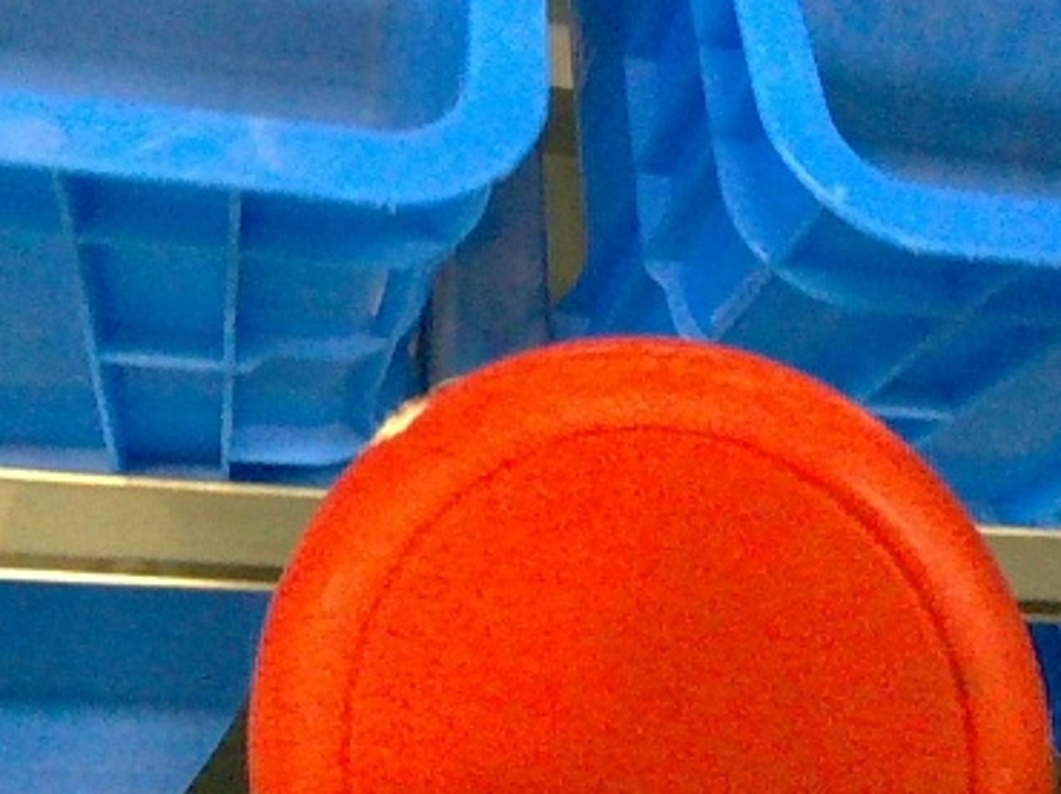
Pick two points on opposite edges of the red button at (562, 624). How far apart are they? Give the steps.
Actual size ≈ 4.2 cm
Endpoints: (265, 624), (1025, 624)
Size in the image = 1025 - 265 = 760 px
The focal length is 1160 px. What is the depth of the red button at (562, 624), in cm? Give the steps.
Distance = focal length · actual size / size in the image = 1160 · 4.2 / 760 = 6.4 cm
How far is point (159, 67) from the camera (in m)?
0.39
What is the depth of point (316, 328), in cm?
23.6
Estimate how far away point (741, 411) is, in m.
0.06
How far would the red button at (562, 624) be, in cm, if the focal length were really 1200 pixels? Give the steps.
Distance = focal length · actual size / size in the image = 1200 · 4.2 / 760 = 6.6 cm
